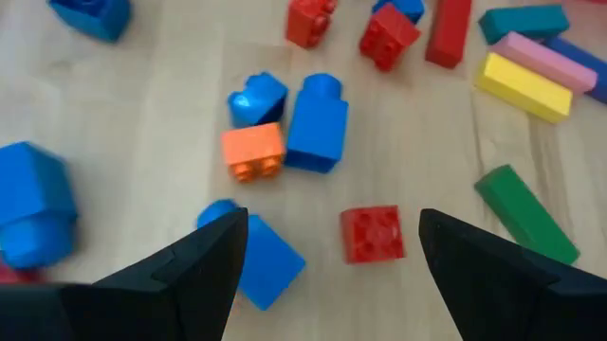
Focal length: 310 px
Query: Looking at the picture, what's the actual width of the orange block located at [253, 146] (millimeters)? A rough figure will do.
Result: 33 mm
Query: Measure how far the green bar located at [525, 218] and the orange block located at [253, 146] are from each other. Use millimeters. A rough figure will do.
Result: 182 mm
